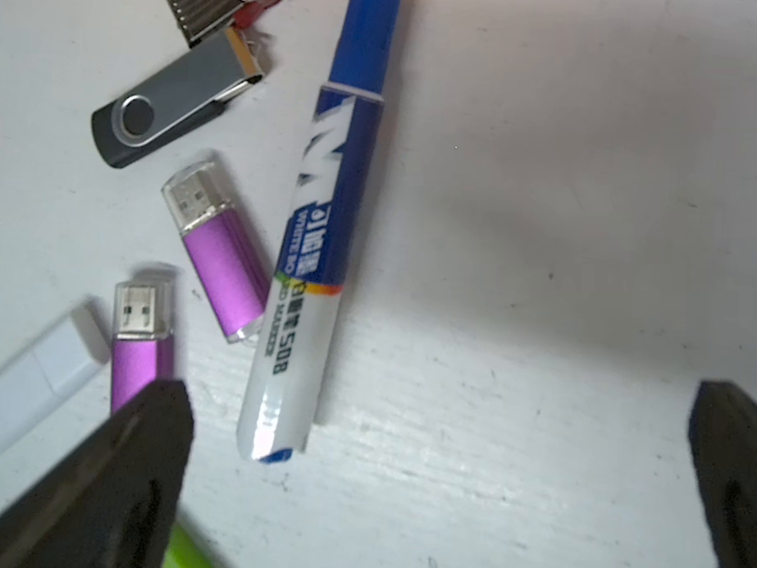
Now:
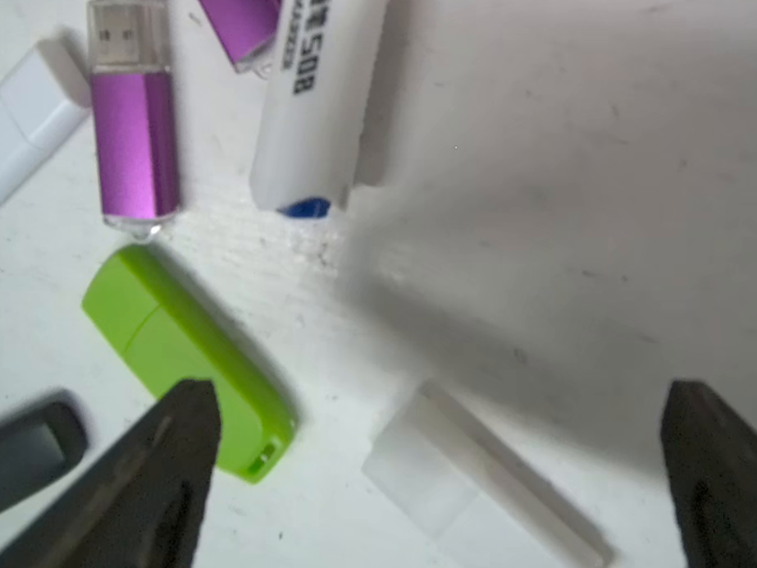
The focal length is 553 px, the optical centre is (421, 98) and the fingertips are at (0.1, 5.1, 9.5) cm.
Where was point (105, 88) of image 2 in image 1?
[123, 350]
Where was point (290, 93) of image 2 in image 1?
[270, 373]
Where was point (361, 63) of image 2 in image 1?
[320, 346]
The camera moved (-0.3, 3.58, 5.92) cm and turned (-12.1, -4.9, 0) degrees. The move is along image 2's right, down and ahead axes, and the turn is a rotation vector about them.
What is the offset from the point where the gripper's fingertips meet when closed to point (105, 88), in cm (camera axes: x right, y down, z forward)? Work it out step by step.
Same point in image 1: (123, 350)
Lens distortion: small, but non-square pixels can throw off triangulation
Depth by eye ≈ 12.4 cm
Right of the camera = (x − centre x) × depth / focal length = (105 − 421) × 12.4 / 553 = -7.1 cm
Down from the camera = (y − centre y) × depth / focal length = (88 − 98) × 12.4 / 553 = -0.2 cm
From the fingertips = (right, down, depth) − fingertips = (-7.1, -0.2, 12.4) − (0.1, 5.1, 9.5) = (-7.2, -5.3, 2.9) cm
Between the fingers? no
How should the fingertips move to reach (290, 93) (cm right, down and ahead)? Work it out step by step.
Same point in image 1: (270, 373)
Lens distortion: small, but non-square pixels can throw off triangulation
Depth by eye ≈ 9.8 cm
Right of the camera = (x − centre x) × depth / focal length = (290 − 421) × 9.8 / 553 = -2.3 cm
Down from the camera = (y − centre y) × depth / focal length = (93 − 98) × 9.8 / 553 = -0.1 cm
From the fingertips = (right, down, depth) − fingertips = (-2.3, -0.1, 9.8) − (0.1, 5.1, 9.5) = (-2.4, -5.2, 0.3) cm
Between the fingers? no
